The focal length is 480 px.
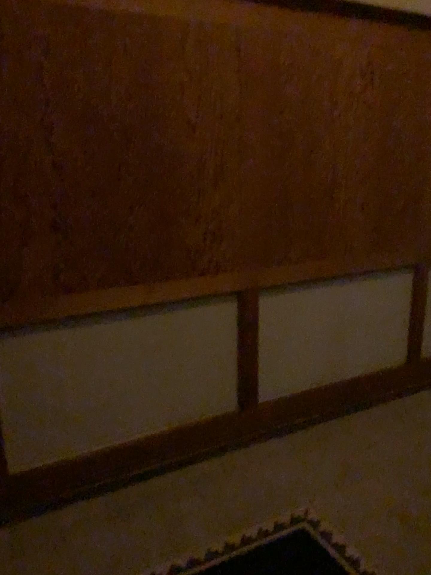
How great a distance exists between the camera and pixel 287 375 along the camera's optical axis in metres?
2.70

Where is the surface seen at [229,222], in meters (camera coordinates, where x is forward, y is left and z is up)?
(2.31, -0.07, 0.28)

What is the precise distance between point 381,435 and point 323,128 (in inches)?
66.2

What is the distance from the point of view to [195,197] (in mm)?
2199

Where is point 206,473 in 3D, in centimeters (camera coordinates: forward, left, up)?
(233, 4, -94)

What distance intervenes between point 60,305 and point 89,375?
0.37m

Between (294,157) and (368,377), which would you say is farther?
(368,377)

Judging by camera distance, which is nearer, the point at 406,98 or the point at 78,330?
the point at 78,330

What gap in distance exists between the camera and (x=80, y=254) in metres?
2.01

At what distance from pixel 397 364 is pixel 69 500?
2.12 metres

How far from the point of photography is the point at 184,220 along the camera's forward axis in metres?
2.20

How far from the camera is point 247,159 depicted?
7.46 feet

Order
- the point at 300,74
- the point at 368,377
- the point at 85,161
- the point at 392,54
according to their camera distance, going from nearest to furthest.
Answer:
the point at 85,161 → the point at 300,74 → the point at 392,54 → the point at 368,377

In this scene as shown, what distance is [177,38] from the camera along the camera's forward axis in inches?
78.5

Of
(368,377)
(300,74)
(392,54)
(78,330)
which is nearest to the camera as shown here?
(78,330)

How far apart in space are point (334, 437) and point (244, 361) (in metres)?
0.67

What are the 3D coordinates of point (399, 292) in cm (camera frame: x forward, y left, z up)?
(299, -116, -7)

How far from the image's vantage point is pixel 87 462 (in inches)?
87.7

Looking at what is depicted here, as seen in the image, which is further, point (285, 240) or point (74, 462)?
point (285, 240)

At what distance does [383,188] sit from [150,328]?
5.04 feet

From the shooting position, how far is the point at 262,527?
6.50 ft

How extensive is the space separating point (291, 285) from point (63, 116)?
140cm

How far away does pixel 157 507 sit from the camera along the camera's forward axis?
2.11 m
